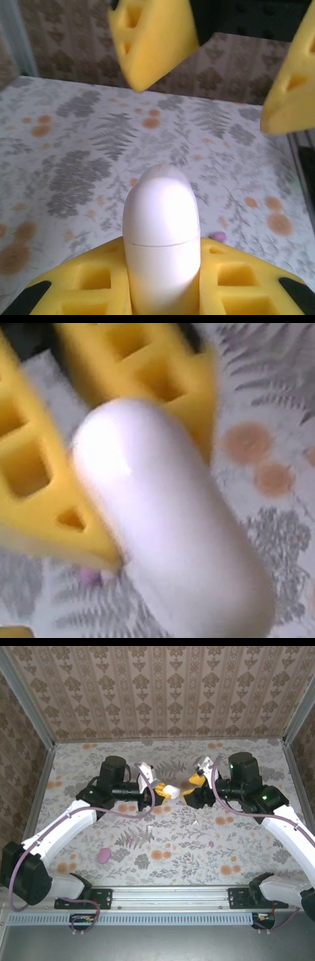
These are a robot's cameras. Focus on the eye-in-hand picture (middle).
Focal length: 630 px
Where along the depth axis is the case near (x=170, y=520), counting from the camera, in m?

0.122 m

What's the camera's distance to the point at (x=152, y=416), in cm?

12.6 cm

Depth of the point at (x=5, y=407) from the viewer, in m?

0.137 m

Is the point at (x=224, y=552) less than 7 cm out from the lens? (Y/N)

N

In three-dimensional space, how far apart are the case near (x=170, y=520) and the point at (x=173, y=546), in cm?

0.5 cm

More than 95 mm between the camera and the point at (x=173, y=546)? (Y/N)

Y

